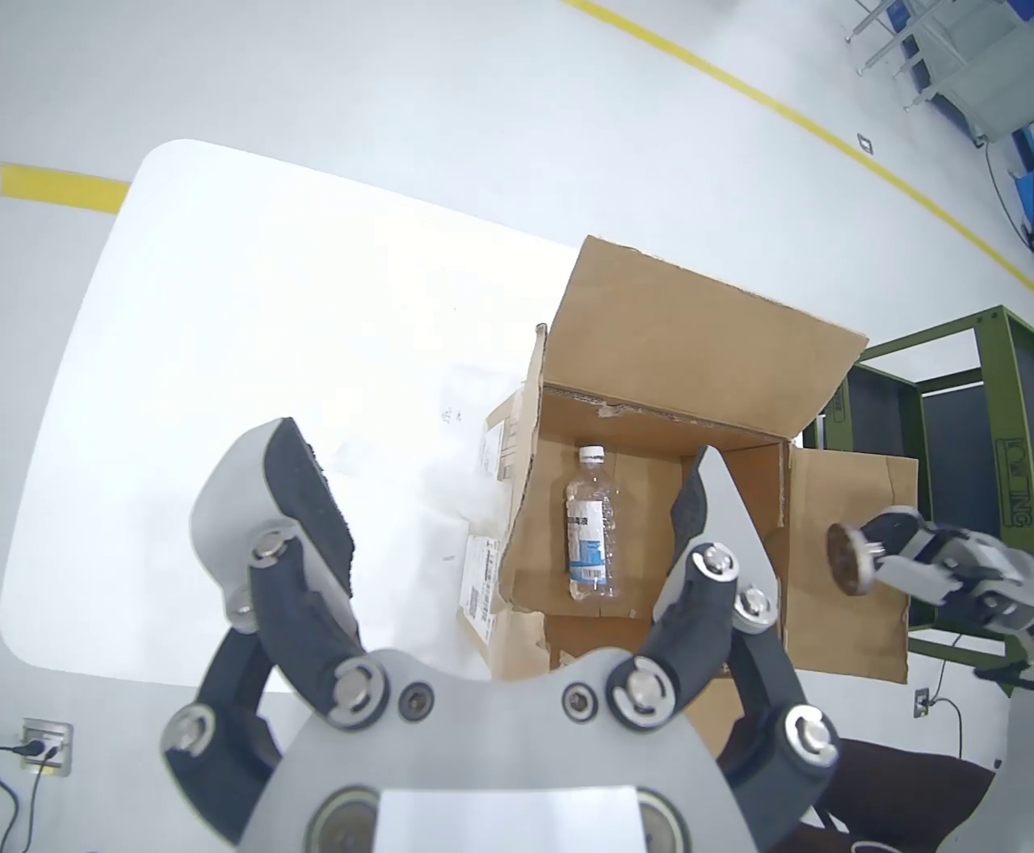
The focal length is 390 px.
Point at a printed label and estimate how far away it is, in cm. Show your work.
Position in the image: (583, 514)
Opposite edges: (584, 501), (587, 582)
Apparent span = √((587 − 584)² + (582 − 501)²) = 81 px
Physical span ≈ 9.0 cm
Distance from the camera = focal length × physical span ÷ apparent span = 390 × 9.0 ÷ 81 = 43.3 cm
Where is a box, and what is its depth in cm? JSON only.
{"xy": [655, 363], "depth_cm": 33.3}
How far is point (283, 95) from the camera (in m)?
1.086
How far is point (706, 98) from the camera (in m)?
1.635
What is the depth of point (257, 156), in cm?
45.3
